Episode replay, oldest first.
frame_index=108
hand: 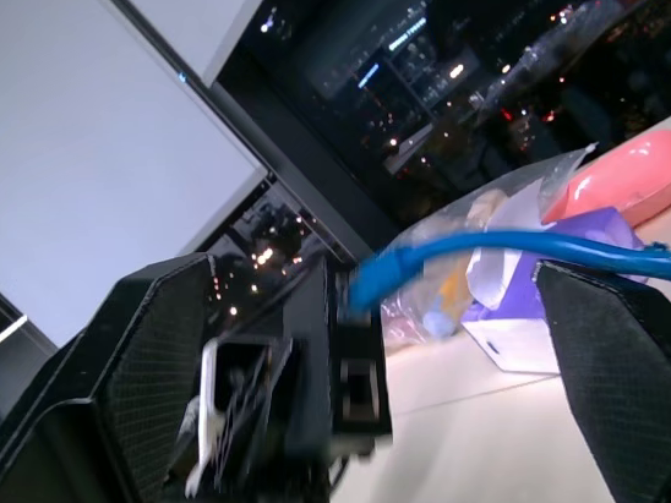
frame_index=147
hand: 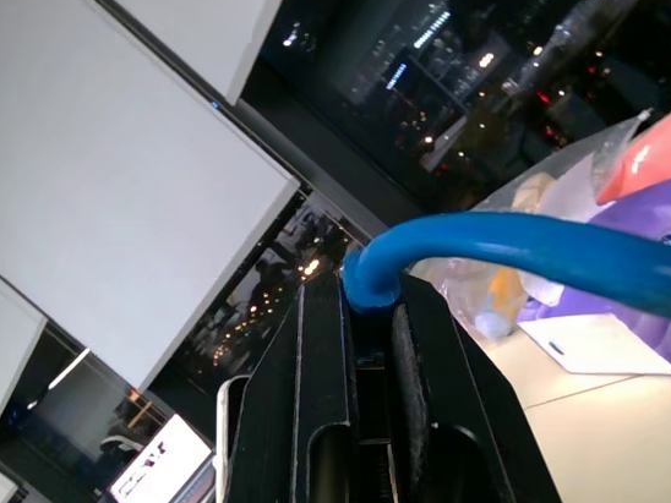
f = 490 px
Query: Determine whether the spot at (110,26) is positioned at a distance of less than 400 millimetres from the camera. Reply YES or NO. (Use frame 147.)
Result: NO
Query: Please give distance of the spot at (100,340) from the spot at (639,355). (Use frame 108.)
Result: 76 millimetres
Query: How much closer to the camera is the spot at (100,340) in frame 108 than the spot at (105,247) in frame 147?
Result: 1139 millimetres
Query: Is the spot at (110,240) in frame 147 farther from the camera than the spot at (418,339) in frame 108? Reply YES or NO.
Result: YES
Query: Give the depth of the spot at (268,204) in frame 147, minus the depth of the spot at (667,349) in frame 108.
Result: 933 millimetres
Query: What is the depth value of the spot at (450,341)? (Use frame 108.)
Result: 544 millimetres
